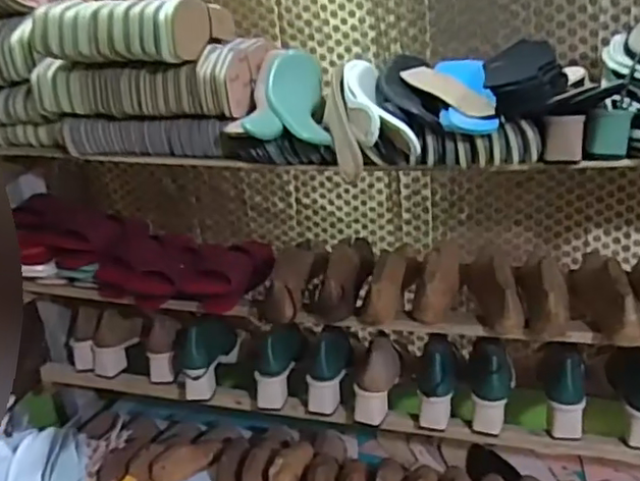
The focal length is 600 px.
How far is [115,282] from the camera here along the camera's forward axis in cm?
103.3

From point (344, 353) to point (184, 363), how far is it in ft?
0.953

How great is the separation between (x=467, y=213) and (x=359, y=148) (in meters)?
0.492

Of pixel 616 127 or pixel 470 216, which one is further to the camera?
pixel 470 216

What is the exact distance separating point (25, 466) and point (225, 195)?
659 millimetres

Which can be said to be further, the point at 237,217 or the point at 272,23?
the point at 237,217

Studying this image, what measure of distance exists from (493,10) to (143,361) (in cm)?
94.1

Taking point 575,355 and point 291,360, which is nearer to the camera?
point 575,355

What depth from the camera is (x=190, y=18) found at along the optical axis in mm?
858

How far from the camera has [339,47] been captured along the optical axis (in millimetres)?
1169

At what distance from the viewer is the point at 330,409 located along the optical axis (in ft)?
3.389

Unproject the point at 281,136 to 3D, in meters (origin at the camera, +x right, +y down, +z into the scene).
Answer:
(-0.054, -0.147, 0.850)

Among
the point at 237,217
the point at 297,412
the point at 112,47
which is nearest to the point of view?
the point at 112,47

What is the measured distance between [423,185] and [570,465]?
0.632 metres

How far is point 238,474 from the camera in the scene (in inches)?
40.30

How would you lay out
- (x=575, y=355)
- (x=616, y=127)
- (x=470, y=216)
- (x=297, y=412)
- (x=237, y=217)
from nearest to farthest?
(x=616, y=127) → (x=575, y=355) → (x=297, y=412) → (x=470, y=216) → (x=237, y=217)

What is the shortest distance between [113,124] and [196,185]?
410mm

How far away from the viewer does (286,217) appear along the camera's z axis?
4.334 ft

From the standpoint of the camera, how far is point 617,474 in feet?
3.918

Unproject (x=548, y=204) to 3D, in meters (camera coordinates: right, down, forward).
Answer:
(0.435, -0.069, 1.150)

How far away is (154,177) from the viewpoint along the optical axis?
137.7cm

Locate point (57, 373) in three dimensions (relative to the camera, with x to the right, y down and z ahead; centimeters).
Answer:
(-53.2, 27.0, 122.5)

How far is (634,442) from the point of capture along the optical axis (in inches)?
36.13
